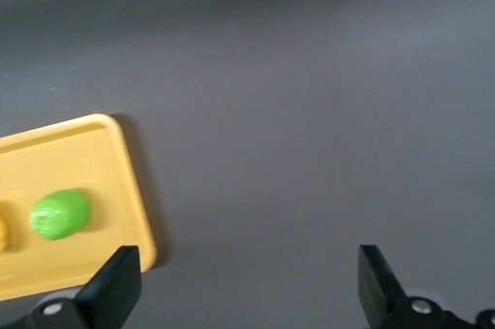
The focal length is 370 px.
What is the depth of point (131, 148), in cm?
59.9
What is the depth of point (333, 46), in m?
0.556
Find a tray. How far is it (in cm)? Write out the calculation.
Location: (6, 173)
Edge pixels: (26, 132), (66, 287)
Span in pixels = √((66 − 26)² + (287 − 132)²) = 160 px
True span ≈ 26.3 cm
Distance = focal length × true span / span in pixels = 370 × 26.3 / 160 = 60.8 cm
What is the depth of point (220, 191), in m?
0.595
